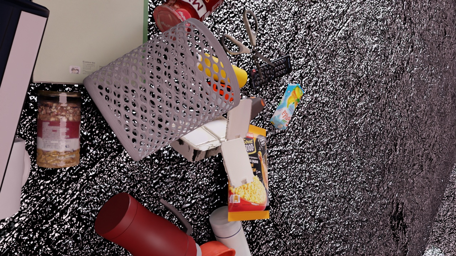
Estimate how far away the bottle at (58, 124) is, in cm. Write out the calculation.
Endpoints: (59, 91), (57, 168)
Actual span ≈ 10.9 cm
Span in pixels = sqrt((59 - 57)^2 + (168 - 91)^2) = 77 px
Focal length ≈ 330 px
Distance = focal length * actual span / span in pixels = 330 * 10.9 / 77 = 46.7 cm
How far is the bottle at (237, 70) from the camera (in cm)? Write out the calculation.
Endpoints: (199, 60), (247, 81)
Actual span ≈ 10.7 cm
Span in pixels = sqrt((247 - 199)^2 + (81 - 60)^2) = 52 px
Distance = focal length * actual span / span in pixels = 330 * 10.7 / 52 = 67.9 cm
